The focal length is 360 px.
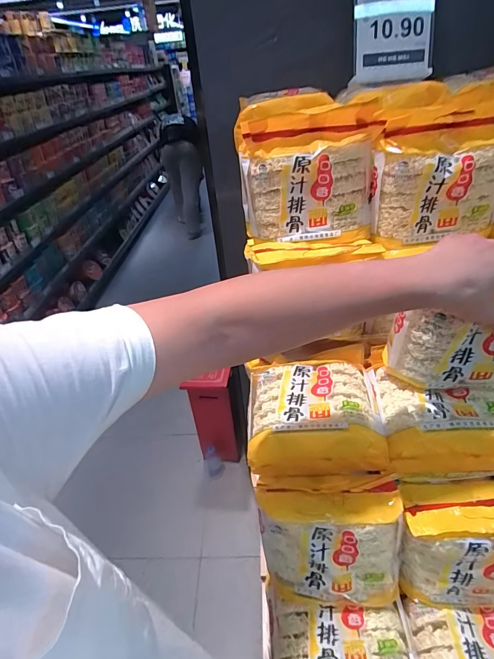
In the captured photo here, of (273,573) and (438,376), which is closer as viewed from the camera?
(438,376)

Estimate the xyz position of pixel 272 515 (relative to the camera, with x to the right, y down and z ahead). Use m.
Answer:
(0.036, 0.262, 0.510)

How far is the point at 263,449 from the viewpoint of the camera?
51.6 centimetres

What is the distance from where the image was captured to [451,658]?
48.6 cm

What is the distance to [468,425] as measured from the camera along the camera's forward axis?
1.580 feet

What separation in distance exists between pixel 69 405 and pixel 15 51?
8.353ft

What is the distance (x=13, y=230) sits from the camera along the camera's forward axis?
2.016 meters

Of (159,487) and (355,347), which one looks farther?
(159,487)

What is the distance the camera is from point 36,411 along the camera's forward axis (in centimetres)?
24.7

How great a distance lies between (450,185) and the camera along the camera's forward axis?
0.534m

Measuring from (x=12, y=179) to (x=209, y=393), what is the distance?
5.469ft

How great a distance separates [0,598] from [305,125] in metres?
0.621

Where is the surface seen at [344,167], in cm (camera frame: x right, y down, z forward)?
(14.7, -24.4, 54.6)

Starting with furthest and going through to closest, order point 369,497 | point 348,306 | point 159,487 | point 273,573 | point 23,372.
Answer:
point 159,487 → point 273,573 → point 369,497 → point 348,306 → point 23,372

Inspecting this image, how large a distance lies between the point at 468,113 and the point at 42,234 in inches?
94.55

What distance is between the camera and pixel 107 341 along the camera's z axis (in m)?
0.278

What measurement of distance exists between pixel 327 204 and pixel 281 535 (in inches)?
20.02

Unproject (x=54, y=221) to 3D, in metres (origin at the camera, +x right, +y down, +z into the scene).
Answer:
(-1.273, -0.713, 2.390)

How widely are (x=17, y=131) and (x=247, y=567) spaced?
2.470 m

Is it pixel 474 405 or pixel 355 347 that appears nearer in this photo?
pixel 474 405

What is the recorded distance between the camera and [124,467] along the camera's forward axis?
6.125 feet

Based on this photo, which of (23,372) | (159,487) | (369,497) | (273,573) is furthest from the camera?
(159,487)

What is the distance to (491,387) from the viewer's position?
1.673 ft
